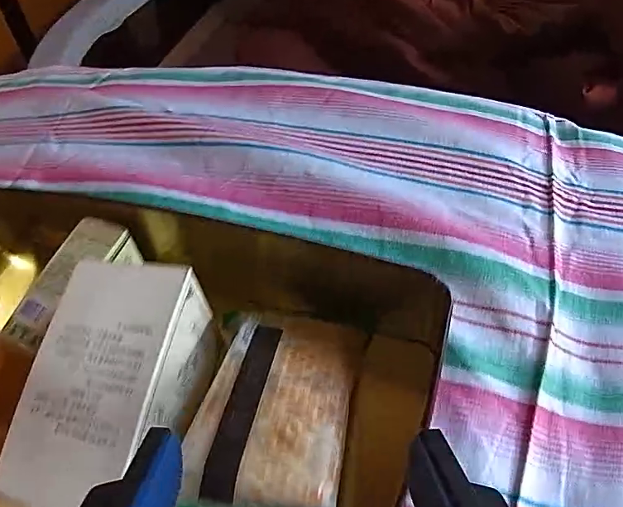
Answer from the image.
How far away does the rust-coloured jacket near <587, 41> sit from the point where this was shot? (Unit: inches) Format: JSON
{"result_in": 17.4}
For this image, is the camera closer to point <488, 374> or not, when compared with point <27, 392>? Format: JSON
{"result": false}
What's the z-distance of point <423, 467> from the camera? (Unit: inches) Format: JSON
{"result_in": 3.8}
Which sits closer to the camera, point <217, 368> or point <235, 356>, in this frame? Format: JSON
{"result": "point <235, 356>"}
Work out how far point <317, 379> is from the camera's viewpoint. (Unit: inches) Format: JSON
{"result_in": 6.5}
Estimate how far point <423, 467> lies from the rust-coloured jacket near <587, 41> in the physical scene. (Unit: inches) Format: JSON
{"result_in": 20.1}
